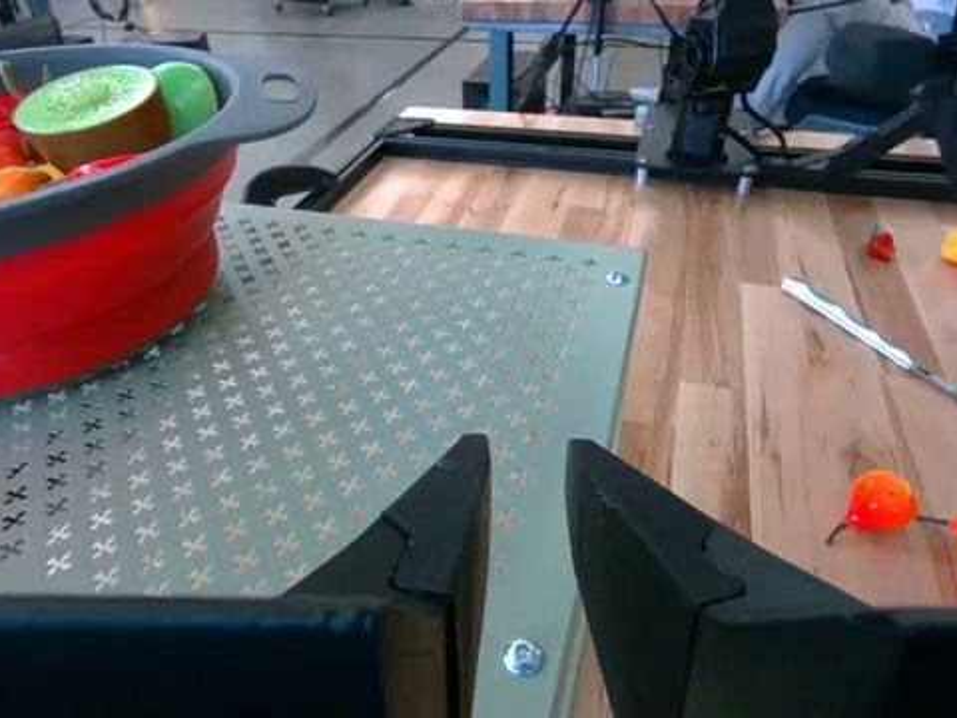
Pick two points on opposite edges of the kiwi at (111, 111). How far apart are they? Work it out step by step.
Actual size ≈ 4.7 cm
Edge pixels: (24, 133), (161, 99)
Size in the image = √((161 − 24)² + (133 − 99)²) = 141 px
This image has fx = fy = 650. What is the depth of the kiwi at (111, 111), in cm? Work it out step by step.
Depth = focal length × actual size ÷ size in the image = 650 × 4.7 ÷ 141 = 21.7 cm
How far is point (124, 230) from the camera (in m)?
0.192
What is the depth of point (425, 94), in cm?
353.7
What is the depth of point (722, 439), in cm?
40.9
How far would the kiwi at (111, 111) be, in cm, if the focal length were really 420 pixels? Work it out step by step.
Depth = focal length × actual size ÷ size in the image = 420 × 4.7 ÷ 141 = 14.0 cm
